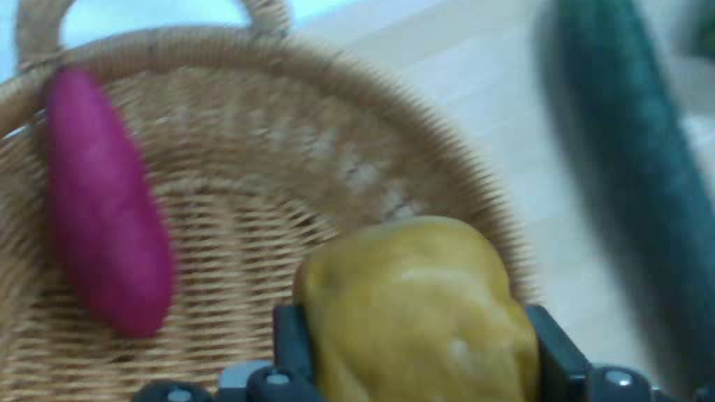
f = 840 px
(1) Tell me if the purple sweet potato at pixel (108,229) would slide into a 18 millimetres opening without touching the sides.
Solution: No
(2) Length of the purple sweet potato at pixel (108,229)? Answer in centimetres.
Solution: Around 11 centimetres, longest side.
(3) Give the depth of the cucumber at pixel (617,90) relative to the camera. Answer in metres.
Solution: It's about 0.38 metres away.
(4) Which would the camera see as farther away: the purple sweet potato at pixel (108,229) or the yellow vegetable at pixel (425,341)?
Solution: I'd go with the purple sweet potato.
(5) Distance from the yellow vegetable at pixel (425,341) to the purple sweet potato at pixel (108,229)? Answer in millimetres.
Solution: About 205 millimetres.
